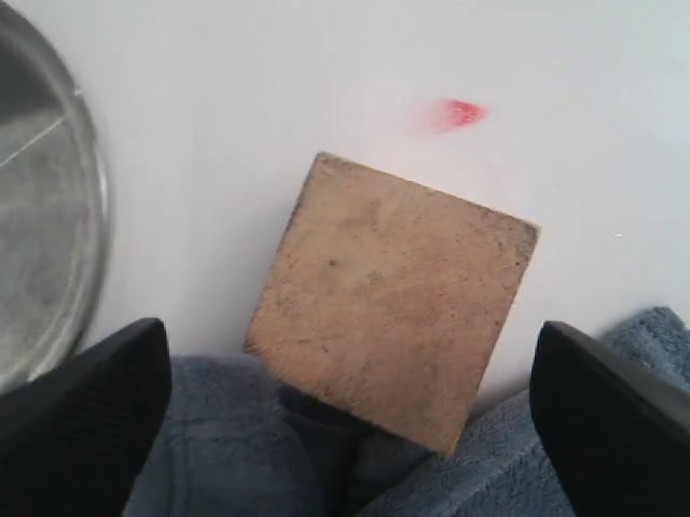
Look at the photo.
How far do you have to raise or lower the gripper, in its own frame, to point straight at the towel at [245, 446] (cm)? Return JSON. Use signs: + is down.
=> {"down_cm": 4.7}
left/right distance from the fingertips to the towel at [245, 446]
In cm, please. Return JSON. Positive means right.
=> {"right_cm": -3.2}
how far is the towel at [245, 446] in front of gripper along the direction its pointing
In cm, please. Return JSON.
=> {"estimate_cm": 3.5}
